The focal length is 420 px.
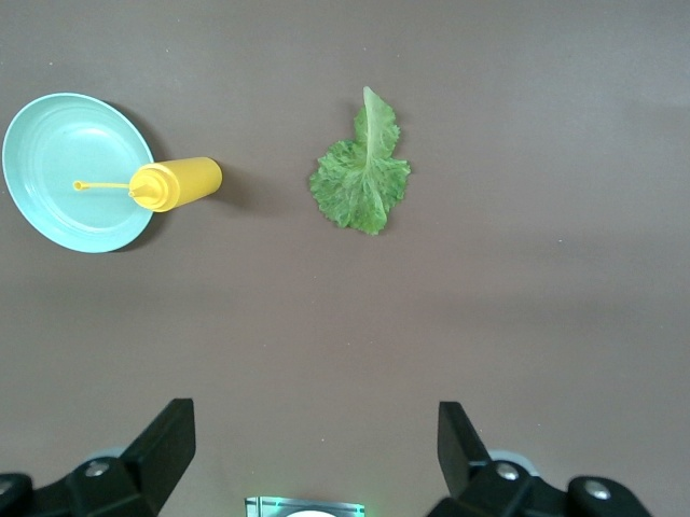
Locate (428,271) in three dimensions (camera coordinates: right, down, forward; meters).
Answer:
(0.109, 0.015, 0.562)

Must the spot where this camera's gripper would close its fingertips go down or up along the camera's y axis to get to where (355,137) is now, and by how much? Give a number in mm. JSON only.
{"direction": "up", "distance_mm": 212}

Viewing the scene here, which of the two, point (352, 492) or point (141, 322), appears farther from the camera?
point (352, 492)

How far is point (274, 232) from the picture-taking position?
21.93 inches

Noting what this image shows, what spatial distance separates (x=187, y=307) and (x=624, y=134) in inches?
24.15

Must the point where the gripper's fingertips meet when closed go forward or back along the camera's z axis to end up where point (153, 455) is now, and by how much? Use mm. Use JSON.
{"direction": "back", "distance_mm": 46}

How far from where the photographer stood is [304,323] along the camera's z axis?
1.942ft

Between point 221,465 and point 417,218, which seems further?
point 221,465

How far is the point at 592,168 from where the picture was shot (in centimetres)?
51.3

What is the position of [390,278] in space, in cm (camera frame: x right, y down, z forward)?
(5.8, 2.4, 56.7)

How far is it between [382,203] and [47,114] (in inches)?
16.95

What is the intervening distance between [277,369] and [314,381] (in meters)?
0.057

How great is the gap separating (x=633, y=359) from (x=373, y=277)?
38.6 centimetres

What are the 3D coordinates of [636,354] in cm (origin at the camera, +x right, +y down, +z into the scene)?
(40.6, 13.3, 58.0)

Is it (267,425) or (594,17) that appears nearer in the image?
(594,17)

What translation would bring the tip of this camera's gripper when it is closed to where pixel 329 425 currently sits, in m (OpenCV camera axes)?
(-0.017, 0.194, 0.474)

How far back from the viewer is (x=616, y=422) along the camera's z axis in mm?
611

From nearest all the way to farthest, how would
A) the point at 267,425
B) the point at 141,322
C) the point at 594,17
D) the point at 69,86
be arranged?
the point at 594,17 < the point at 69,86 < the point at 141,322 < the point at 267,425

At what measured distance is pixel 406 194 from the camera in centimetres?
53.4

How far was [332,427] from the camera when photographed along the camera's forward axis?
0.638 m

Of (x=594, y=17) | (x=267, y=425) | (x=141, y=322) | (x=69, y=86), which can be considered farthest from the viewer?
(x=267, y=425)

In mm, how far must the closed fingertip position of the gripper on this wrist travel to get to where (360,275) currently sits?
407

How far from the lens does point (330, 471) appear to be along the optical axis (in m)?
0.661

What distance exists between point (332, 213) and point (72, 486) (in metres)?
0.459

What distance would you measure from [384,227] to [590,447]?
463 millimetres

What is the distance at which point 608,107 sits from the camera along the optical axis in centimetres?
49.3

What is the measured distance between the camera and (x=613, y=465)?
631mm
